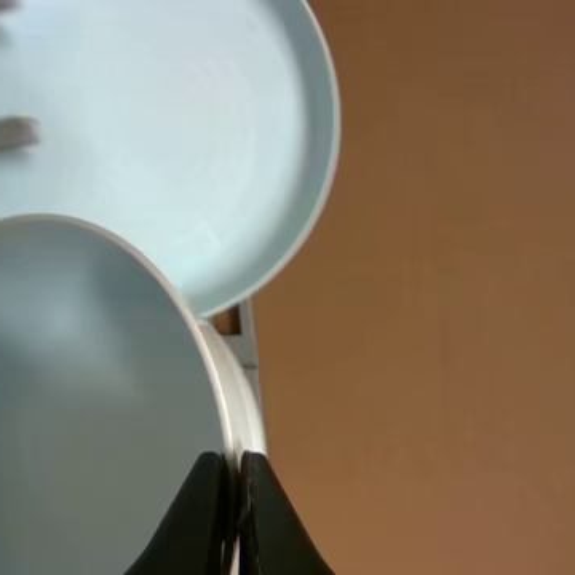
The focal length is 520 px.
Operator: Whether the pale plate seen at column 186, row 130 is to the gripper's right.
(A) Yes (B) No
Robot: B
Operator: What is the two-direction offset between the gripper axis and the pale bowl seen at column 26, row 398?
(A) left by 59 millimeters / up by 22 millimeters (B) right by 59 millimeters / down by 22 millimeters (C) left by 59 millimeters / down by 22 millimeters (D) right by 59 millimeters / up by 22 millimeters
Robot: C
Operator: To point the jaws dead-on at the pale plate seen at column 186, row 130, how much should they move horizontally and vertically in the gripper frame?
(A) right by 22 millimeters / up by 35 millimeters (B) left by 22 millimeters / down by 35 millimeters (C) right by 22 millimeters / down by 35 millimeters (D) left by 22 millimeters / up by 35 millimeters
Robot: D
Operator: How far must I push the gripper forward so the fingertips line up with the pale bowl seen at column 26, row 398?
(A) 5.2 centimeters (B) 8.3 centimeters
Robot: A
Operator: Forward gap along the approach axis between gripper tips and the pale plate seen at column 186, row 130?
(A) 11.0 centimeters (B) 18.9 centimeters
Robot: B
